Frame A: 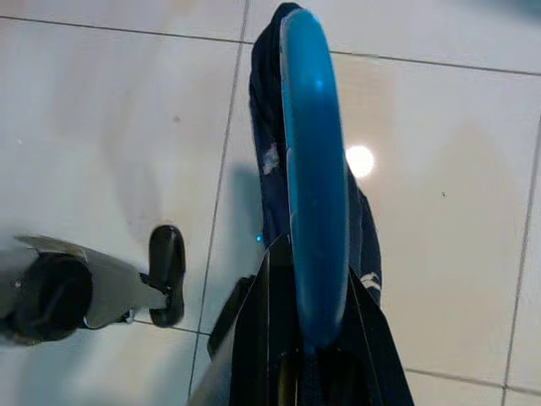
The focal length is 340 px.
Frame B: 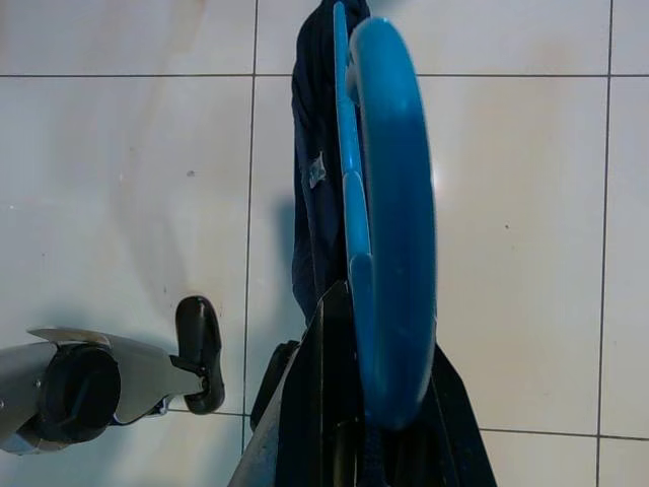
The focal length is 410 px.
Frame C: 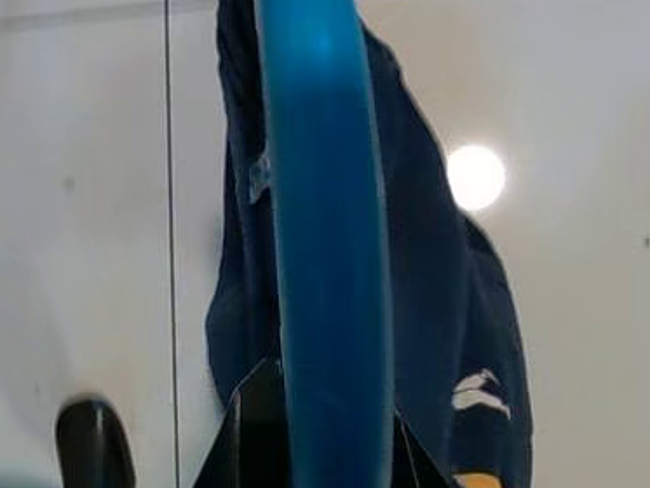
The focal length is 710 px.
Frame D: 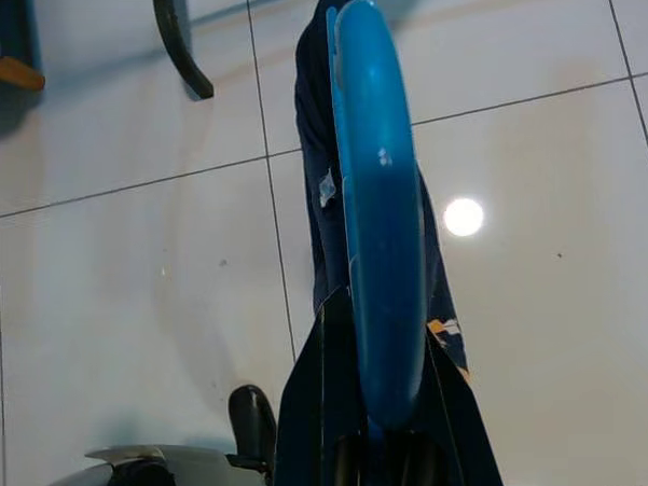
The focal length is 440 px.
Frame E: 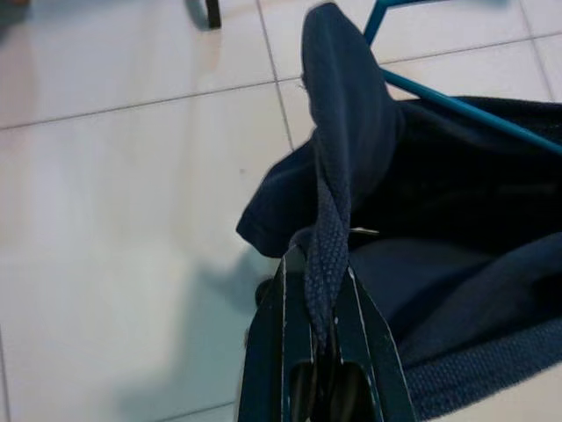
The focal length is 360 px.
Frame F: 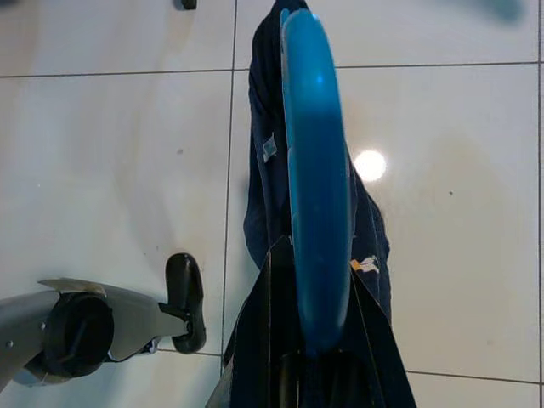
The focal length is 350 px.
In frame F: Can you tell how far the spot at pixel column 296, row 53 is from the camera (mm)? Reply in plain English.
The spot at pixel column 296, row 53 has a depth from the camera of 69 millimetres.
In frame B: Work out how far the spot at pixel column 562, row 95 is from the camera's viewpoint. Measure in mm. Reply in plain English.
The camera sees the spot at pixel column 562, row 95 at a depth of 661 millimetres.
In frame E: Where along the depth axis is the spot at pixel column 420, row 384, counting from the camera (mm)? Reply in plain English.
The distance between the lens and the spot at pixel column 420, row 384 is 83 millimetres.
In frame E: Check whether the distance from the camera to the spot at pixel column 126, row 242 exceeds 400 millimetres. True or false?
true
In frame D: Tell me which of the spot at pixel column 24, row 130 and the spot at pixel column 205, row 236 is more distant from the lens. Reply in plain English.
Depth comparison of the spot at pixel column 24, row 130 and the spot at pixel column 205, row 236: the farther is the spot at pixel column 24, row 130.
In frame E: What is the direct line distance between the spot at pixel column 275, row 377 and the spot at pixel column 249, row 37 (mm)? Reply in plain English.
From the spot at pixel column 275, row 377 to the spot at pixel column 249, row 37 it is 745 millimetres.
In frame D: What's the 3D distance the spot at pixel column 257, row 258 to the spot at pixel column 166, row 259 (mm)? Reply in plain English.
The actual distance between the spot at pixel column 257, row 258 and the spot at pixel column 166, row 259 is close to 166 millimetres.
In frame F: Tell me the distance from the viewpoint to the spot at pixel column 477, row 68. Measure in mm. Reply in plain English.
Relative to the camera, the spot at pixel column 477, row 68 sits at a depth of 633 millimetres.
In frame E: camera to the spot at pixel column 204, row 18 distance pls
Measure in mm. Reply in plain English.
The camera depth at the spot at pixel column 204, row 18 is 706 millimetres.
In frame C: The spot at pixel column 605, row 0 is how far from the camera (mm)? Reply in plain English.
The camera is separated from the spot at pixel column 605, row 0 by 651 millimetres.
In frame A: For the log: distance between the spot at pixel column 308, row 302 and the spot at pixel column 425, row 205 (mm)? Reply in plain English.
A straight line from the spot at pixel column 308, row 302 to the spot at pixel column 425, row 205 would be 624 millimetres long.
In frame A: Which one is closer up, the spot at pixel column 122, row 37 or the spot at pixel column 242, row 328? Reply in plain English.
Comparing the spot at pixel column 122, row 37 and the spot at pixel column 242, row 328, the smaller distance from the camera belongs to the spot at pixel column 242, row 328.
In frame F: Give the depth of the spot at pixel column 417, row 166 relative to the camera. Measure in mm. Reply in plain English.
The image puts the spot at pixel column 417, row 166 at a depth of 632 millimetres.
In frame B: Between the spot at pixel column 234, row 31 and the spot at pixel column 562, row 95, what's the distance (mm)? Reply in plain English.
As the crow flies, the spot at pixel column 234, row 31 to the spot at pixel column 562, row 95 is 556 millimetres.
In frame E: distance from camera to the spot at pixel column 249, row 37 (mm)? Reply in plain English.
The depth of the spot at pixel column 249, row 37 is 705 millimetres.
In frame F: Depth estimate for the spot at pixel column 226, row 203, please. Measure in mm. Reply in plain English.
The spot at pixel column 226, row 203 appears at a camera distance of 665 millimetres.
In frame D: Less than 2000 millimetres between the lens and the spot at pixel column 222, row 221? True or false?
true
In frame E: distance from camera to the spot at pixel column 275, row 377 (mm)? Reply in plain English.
The z-distance from the camera to the spot at pixel column 275, row 377 is 63 millimetres.
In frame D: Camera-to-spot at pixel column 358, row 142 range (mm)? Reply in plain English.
The camera's distance to the spot at pixel column 358, row 142 comes out to 63 millimetres.
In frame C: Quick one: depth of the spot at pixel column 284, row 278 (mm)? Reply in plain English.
The spot at pixel column 284, row 278 lies at roughly 67 millimetres from the camera.
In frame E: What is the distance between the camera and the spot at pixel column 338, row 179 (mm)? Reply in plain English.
The camera depth at the spot at pixel column 338, row 179 is 92 millimetres.
